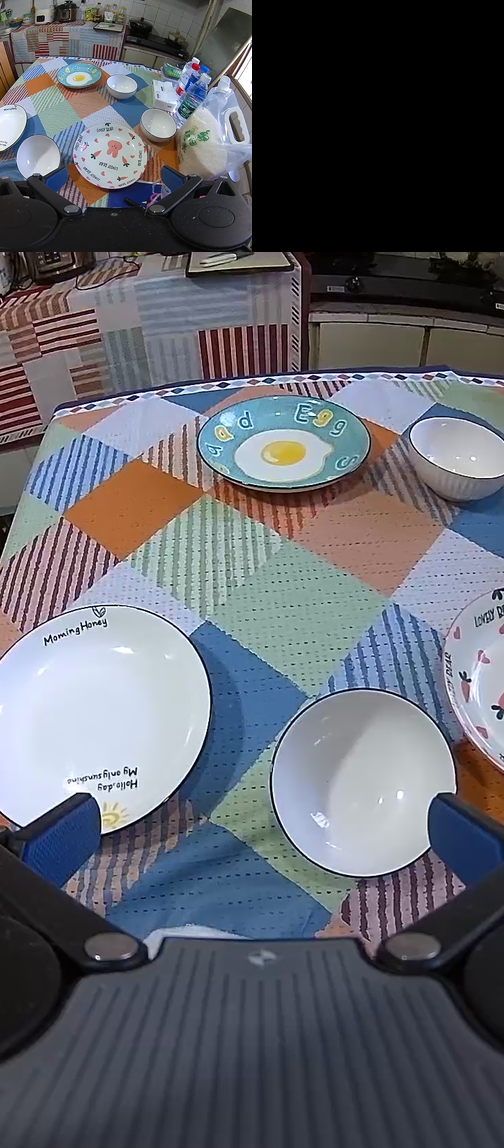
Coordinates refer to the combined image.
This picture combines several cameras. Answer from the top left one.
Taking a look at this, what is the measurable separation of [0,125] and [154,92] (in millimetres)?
597

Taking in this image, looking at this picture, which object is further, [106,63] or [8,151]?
[106,63]

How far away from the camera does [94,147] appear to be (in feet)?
1.31

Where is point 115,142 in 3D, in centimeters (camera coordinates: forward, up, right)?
(42.4, -4.9, -3.0)

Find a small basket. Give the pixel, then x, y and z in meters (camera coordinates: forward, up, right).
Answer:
(171, 72), at (0.624, 0.249, 0.215)

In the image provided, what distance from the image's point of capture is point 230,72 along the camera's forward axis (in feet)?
2.50

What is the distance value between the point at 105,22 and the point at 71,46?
0.48 metres

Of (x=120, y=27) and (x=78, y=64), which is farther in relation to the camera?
(x=120, y=27)

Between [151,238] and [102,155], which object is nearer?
[151,238]

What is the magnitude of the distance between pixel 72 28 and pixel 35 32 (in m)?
0.45

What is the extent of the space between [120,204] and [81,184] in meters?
0.11

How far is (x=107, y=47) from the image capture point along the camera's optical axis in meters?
1.31

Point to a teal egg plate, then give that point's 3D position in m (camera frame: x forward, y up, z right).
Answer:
(78, 75), at (0.603, 0.232, -0.209)

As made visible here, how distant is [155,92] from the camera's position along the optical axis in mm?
549

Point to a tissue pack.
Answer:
(164, 95)

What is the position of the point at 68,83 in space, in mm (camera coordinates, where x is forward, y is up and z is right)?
(559, 184, -237)

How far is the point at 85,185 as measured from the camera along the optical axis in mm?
334

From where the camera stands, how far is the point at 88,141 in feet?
1.31

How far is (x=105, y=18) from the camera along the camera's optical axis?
4.287 feet

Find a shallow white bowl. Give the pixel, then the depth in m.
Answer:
[38,156], 0.332 m

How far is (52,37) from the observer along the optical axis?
117.8 centimetres
